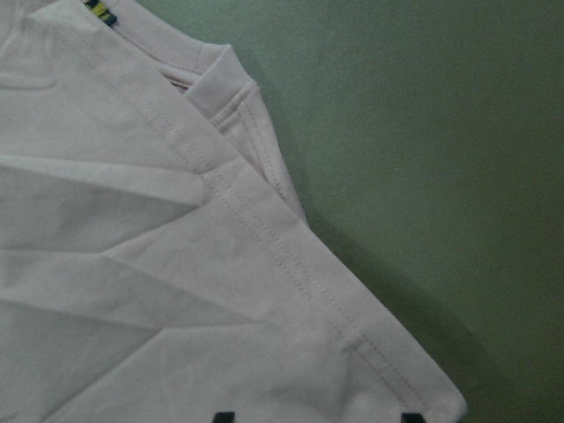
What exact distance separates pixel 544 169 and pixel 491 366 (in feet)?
0.279

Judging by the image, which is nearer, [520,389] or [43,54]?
[520,389]

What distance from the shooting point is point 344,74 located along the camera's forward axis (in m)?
0.181

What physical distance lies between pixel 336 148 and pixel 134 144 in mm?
88

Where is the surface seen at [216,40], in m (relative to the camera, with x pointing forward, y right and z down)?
(0.185, -0.030, -0.077)

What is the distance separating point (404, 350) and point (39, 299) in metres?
0.154

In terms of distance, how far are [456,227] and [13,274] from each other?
189 millimetres

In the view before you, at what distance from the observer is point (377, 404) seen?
6.47 inches

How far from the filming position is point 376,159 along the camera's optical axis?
6.92 inches

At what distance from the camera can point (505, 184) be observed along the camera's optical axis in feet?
0.566

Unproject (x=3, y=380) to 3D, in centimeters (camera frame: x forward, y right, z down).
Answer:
(17.0, -11.7, 7.1)

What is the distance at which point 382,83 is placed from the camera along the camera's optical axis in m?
0.180

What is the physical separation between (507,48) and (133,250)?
18.6cm

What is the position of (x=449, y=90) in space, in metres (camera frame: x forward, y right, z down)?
(0.178, 0.073, -0.053)

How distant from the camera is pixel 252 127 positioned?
0.179 m

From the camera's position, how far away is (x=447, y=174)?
0.174 metres

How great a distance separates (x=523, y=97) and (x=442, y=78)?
0.035 meters

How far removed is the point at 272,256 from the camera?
0.172 m

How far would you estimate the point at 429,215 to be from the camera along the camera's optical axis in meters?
0.172
